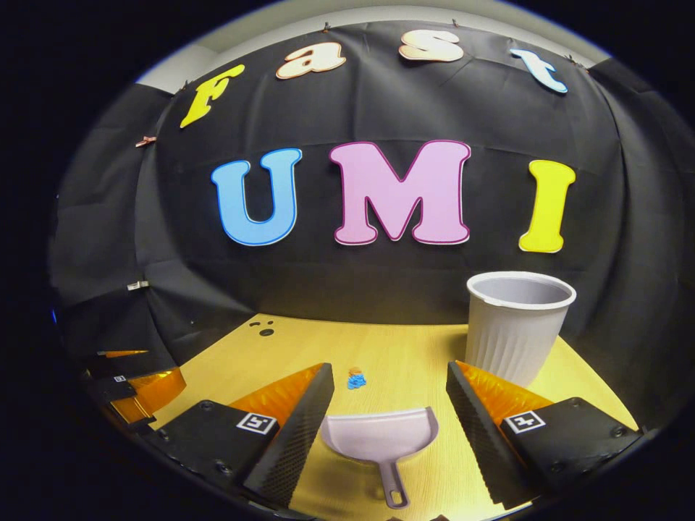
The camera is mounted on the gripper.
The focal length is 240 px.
Depth of point (427, 312) from the viewer?
about 25.7 inches
how far apart the ribbed garbage bin at (517, 325) and the dustpan at (380, 440)
about 12.9 inches
Is the trash at (356, 378) or the dustpan at (380, 440) the nearer one?
the dustpan
Estimate the extra distance from the camera to point (486, 156) compared with the ribbed garbage bin at (517, 325).
about 6.9 inches
Give me the range from the camera to point (472, 260).
about 21.8 inches
